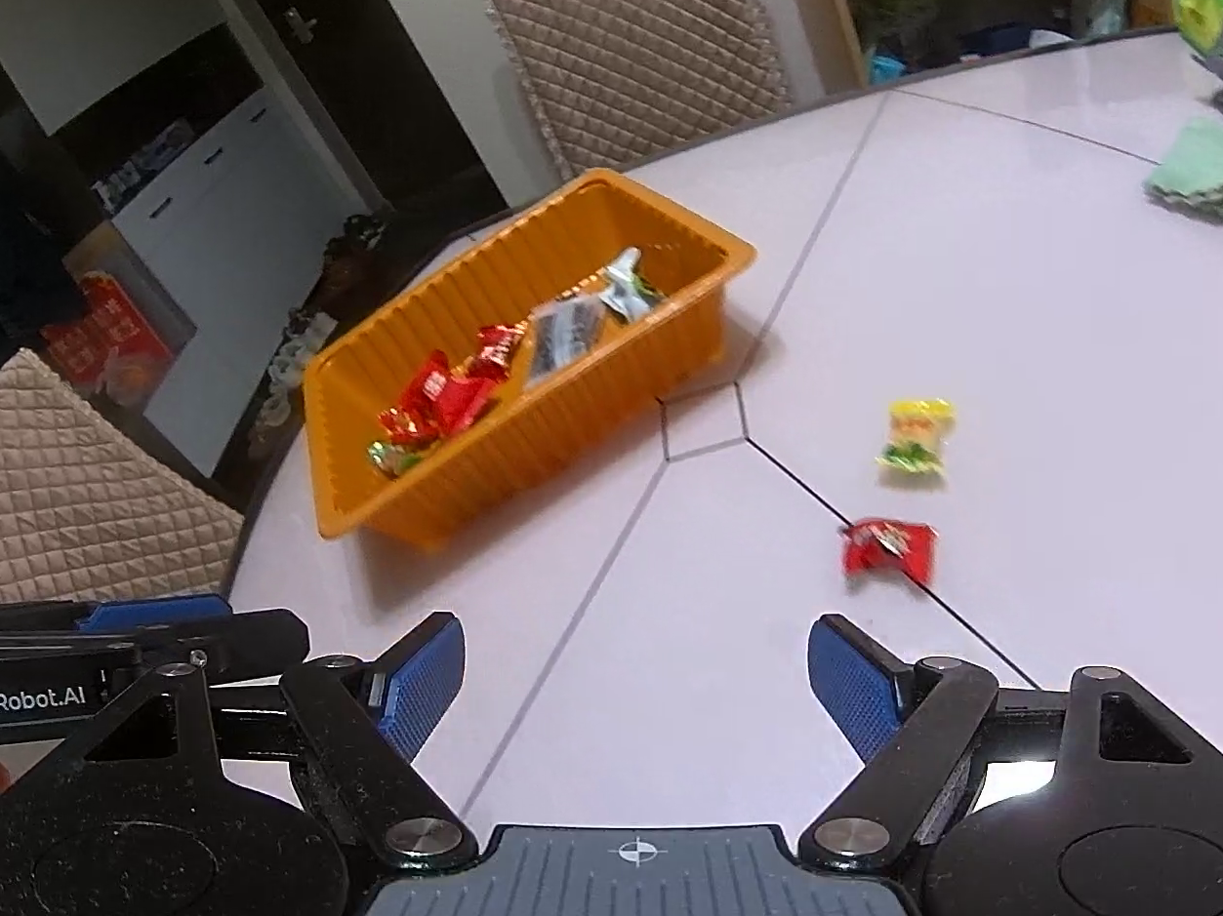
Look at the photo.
teleop here, will the orange tray fit between the pads at 20 cm open?
No.
Could you work out the distance between the yellow candy at (916, 438) and the red candy at (889, 546) in cm?
6.1 cm.
